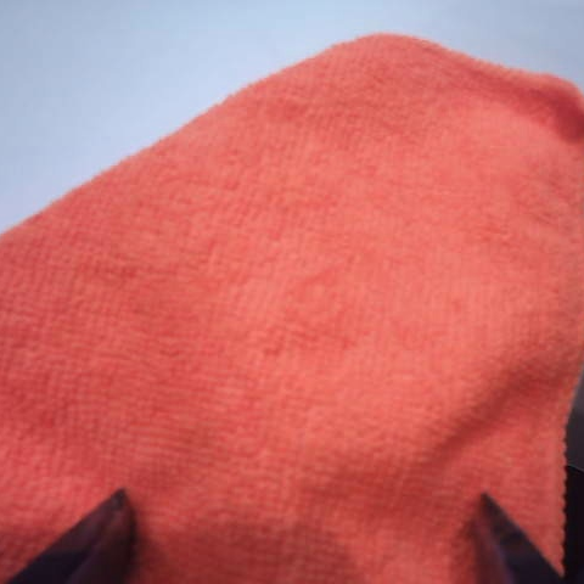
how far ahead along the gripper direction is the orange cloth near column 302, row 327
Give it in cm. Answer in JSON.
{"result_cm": 2.4}
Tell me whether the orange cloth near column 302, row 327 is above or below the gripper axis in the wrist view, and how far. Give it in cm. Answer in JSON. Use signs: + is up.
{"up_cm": 2.3}
